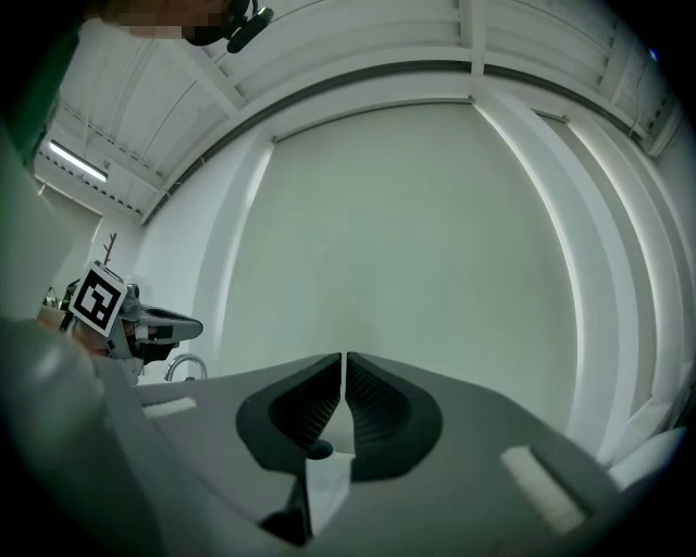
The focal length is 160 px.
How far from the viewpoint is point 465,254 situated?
44.5cm

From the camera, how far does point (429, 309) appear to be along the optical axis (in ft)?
1.42

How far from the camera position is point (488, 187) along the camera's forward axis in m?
0.48

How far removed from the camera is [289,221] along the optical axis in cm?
72.0

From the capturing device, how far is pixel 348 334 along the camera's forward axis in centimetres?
48.0

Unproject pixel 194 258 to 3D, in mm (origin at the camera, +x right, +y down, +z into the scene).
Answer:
(-864, -98, 728)

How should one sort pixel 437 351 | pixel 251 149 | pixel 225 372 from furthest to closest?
pixel 251 149, pixel 225 372, pixel 437 351

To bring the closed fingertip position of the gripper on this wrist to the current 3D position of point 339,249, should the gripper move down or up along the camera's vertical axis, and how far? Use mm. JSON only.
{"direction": "up", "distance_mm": 147}

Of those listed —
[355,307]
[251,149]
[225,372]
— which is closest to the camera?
[355,307]

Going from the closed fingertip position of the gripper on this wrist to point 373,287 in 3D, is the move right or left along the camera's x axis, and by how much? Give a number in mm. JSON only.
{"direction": "right", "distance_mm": 89}

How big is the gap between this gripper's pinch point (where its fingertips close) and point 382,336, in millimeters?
380

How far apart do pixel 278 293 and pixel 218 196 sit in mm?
847

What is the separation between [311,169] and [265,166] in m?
0.50

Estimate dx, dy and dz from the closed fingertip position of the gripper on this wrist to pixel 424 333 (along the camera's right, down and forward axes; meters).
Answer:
(0.222, 0.107, 0.310)

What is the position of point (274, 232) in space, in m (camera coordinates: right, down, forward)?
(-0.344, -0.207, 0.732)

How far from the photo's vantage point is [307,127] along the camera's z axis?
108.2 cm

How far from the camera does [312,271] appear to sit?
0.59m

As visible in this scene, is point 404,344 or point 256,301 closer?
point 404,344

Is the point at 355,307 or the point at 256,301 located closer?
the point at 355,307

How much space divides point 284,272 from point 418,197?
593mm

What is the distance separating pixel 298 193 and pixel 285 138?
866mm

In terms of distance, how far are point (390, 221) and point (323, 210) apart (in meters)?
0.29

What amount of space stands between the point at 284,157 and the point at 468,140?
114.4 centimetres

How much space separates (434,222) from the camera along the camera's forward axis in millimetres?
507

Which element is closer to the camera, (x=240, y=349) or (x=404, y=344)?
(x=404, y=344)

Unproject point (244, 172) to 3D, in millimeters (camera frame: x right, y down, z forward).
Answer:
(-708, -713, 913)

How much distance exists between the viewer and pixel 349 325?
1.600 feet
